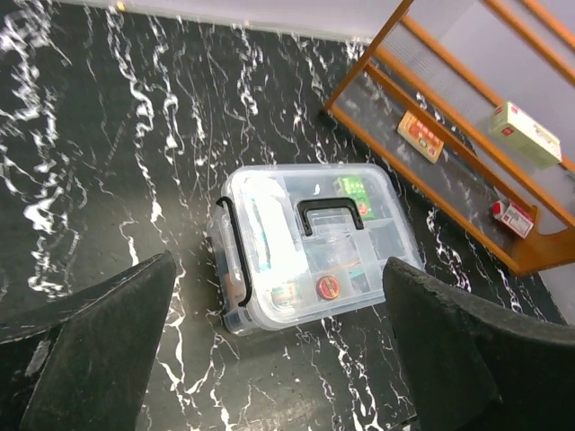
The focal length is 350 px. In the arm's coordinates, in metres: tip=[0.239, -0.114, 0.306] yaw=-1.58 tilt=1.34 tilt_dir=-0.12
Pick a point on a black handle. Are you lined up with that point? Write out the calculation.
Black handle: at (306, 206)
Where the gripper would land if lowered straight down: (167, 336)
Offset right in the picture: about 0.108 m
Offset up in the picture: about 0.128 m
Picture right, in the arm's axes = (cos(yaw), sin(yaw)) = (cos(-1.58), sin(-1.58)) = (-0.009, -1.000)
Picture up, in the arm's axes = (-sin(yaw), cos(yaw)) = (1.000, -0.009)
Move = offset right * picture right + offset up * picture up = 0.108 * (-0.009, -1.000) + 0.128 * (1.000, -0.009) = (0.127, -0.109) m
New position = tip + move = (0.239, -0.114) + (0.127, -0.109) = (0.366, -0.223) m
Length of the move = sqrt(0.127^2 + (-0.109)^2) = 0.167 m
Lined up (within 0.02 m)? 0.167 >= 0.02, so no
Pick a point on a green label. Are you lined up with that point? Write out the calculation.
Green label: at (352, 184)
Where the gripper would land if lowered straight down: (167, 336)
Offset right in the picture: about 0.172 m
Offset up in the picture: about 0.173 m
Picture right, in the arm's axes = (cos(yaw), sin(yaw)) = (cos(-1.58), sin(-1.58)) = (-0.009, -1.000)
Picture up, in the arm's axes = (-sin(yaw), cos(yaw)) = (1.000, -0.009)
Move = offset right * picture right + offset up * picture up = 0.172 * (-0.009, -1.000) + 0.173 * (1.000, -0.009) = (0.171, -0.174) m
New position = tip + move = (0.239, -0.114) + (0.171, -0.174) = (0.410, -0.288) m
Length of the move = sqrt(0.171^2 + (-0.174)^2) = 0.244 m
Lined up (within 0.02 m)? 0.244 >= 0.02, so no
